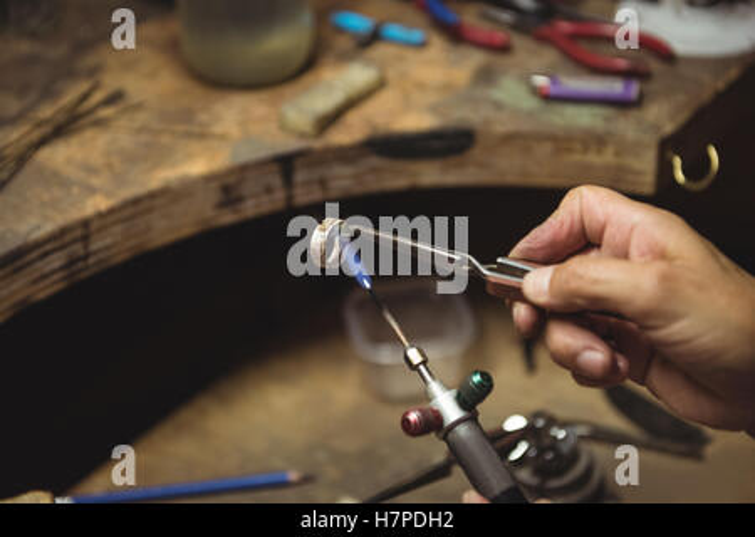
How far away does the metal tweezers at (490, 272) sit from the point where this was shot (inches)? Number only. 25.1
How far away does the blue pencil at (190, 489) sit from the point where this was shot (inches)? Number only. 32.6
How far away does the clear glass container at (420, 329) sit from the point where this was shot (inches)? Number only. 40.6
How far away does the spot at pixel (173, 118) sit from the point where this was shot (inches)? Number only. 32.0
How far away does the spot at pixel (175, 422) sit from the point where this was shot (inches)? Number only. 36.6
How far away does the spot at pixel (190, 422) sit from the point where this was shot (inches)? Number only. 36.5
